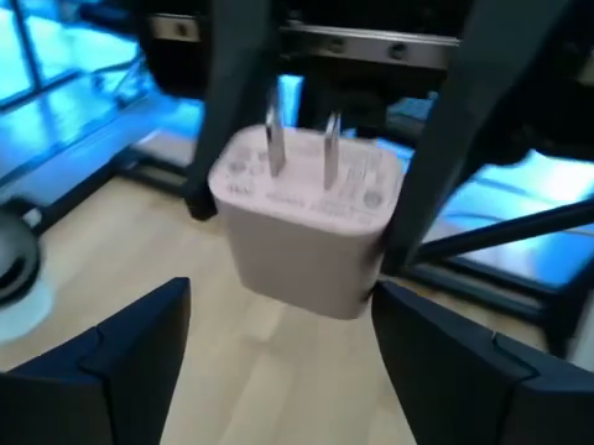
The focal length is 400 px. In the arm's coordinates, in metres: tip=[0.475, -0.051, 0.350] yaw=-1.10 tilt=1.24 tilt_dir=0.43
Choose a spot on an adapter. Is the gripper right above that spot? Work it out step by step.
Adapter: at (308, 223)
Where the gripper would land: (279, 296)
Error right in the image ≈ 0.001 m
Error up in the image ≈ -0.004 m
Image right, in the arm's axes = (cos(yaw), sin(yaw)) = (cos(-1.10), sin(-1.10)) = (0.454, -0.891)
Image up, in the arm's axes = (-sin(yaw), cos(yaw)) = (0.891, 0.454)
Move = error right × image right + error up × image up = 0.001 × (0.454, -0.891) + (-0.004) × (0.891, 0.454) = (-0.003, -0.003) m
New position = tip + move = (0.475, -0.051) + (-0.003, -0.003) = (0.472, -0.054) m
Distance to move = √((-0.003)² + (-0.003)²) = 0.004 m
Lined up (within 0.02 m)? 0.004 < 0.02, so yes
